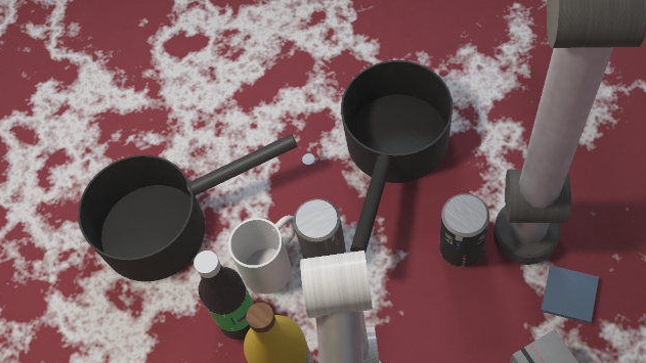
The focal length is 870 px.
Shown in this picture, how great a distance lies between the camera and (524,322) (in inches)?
49.08

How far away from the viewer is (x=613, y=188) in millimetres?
1328

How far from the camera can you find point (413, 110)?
1.418 m

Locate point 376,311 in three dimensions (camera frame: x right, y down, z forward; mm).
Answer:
(78, 190, 1275)

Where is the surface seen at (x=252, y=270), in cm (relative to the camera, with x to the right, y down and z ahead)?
(-9.8, 12.4, 121.7)

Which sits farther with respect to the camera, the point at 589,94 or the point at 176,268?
the point at 176,268

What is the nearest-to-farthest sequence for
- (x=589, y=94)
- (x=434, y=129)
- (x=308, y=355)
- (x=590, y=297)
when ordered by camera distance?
1. (x=589, y=94)
2. (x=308, y=355)
3. (x=590, y=297)
4. (x=434, y=129)

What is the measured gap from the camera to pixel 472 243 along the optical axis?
1212 millimetres

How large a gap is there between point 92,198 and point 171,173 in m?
0.123

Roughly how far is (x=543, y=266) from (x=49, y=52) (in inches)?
36.08

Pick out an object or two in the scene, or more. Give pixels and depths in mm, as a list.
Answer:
- bottle (281, 357): 1039 mm
- pot (394, 125): 1409 mm
- mug (258, 250): 1331 mm

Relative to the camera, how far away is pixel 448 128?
4.292ft

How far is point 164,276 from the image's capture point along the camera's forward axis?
132.2cm

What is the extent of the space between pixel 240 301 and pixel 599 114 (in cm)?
65.5

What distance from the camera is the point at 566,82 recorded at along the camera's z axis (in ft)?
2.868

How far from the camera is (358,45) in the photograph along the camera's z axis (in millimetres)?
1492

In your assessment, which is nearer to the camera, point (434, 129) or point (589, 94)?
point (589, 94)

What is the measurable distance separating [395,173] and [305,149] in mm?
163
